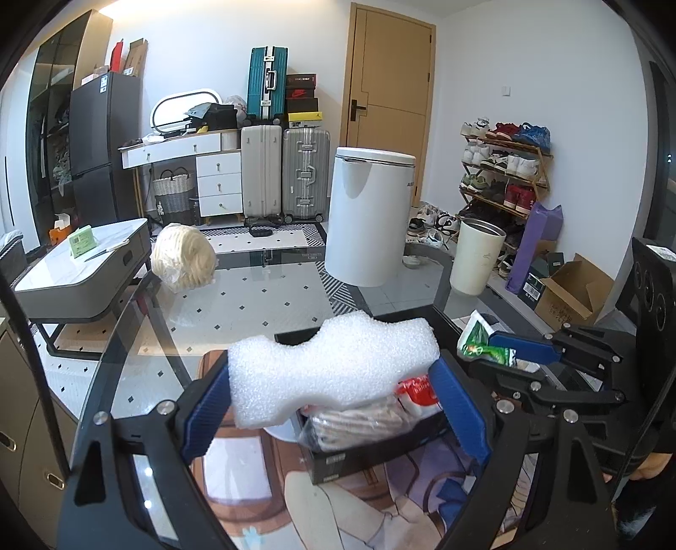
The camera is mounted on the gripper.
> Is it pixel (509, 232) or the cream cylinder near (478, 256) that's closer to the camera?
the cream cylinder near (478, 256)
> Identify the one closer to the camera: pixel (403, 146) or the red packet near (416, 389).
the red packet near (416, 389)
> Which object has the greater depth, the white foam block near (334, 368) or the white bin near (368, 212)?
the white bin
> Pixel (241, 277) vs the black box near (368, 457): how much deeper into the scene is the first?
28.5 centimetres
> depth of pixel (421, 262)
55.2 centimetres
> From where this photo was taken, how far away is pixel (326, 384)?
9.6 centimetres
